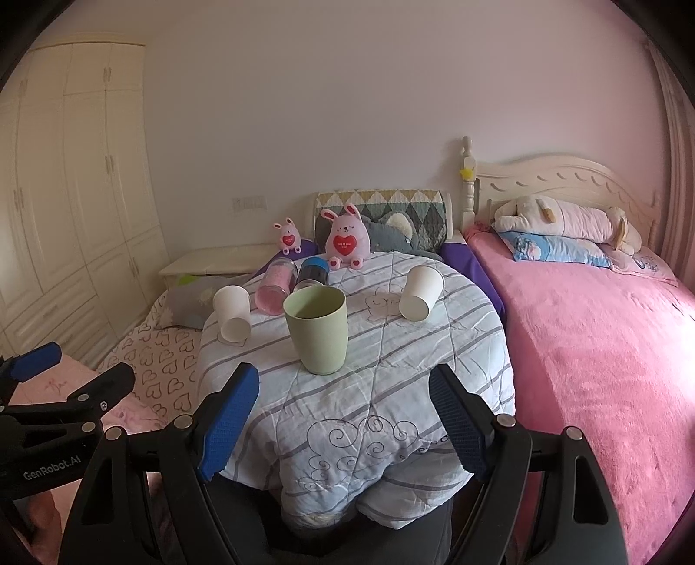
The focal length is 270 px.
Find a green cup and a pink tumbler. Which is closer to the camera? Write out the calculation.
Green cup: at (322, 318), depth ≈ 30.1 cm
Pink tumbler: at (276, 287), depth ≈ 47.5 cm
Compare the depths: 30.1 < 47.5
Answer: green cup
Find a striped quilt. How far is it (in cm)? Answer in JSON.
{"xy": [341, 444], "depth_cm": 27.4}
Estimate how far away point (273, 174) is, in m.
1.477
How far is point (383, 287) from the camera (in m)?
0.552
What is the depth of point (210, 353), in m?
0.408
